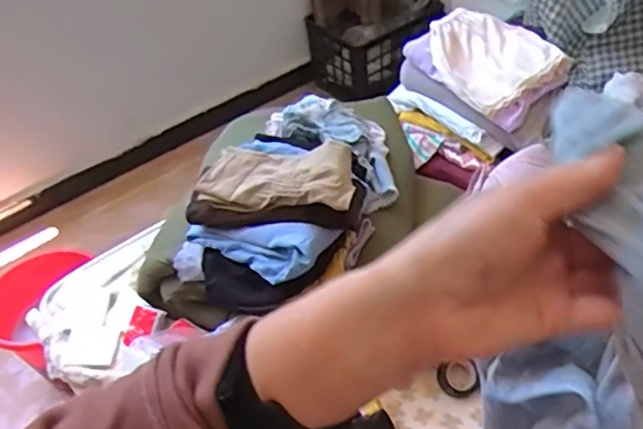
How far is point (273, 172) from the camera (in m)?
0.910
